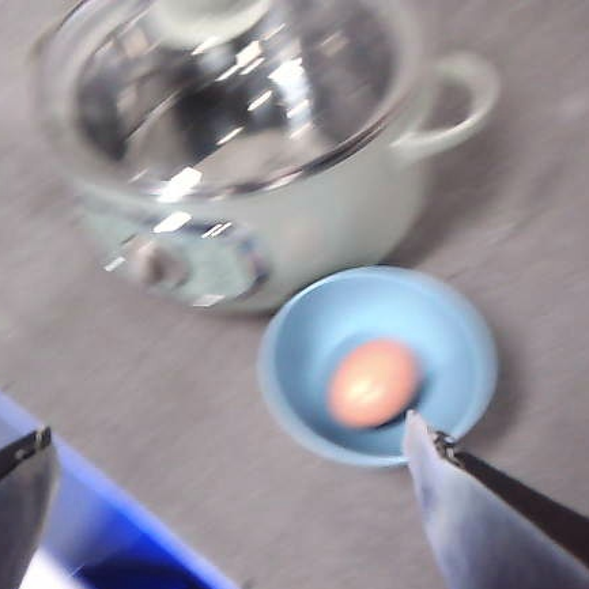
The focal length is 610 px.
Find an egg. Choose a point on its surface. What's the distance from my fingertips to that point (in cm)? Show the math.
Where the fingertips would meet: pixel (236, 443), depth ≈ 13.4 cm
Egg: pixel (374, 382), depth ≈ 35.0 cm
Ahead = object depth − fingertip depth = 35.0 − 13.4 = 21.6 cm
Right of the fingertips ≈ 7.9 cm
Down from the fingertips ≈ 0.7 cm
Distance = √(ahead² + right² + down²) = √(21.6² + 7.9² + 0.7²) = 23.0 cm
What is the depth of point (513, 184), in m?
0.441
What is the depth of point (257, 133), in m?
0.476
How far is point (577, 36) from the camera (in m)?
0.499
